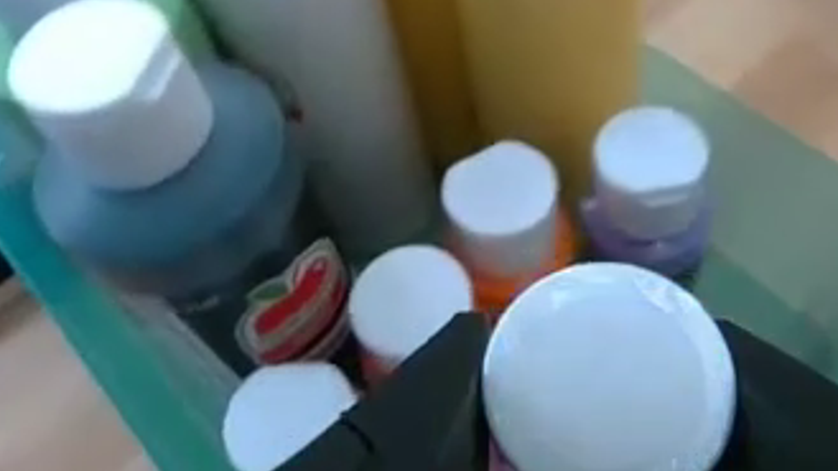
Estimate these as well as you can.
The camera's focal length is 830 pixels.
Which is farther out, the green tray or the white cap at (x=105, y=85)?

the green tray

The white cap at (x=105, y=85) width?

2.5 cm

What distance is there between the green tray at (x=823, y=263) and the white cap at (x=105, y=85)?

23.4 cm

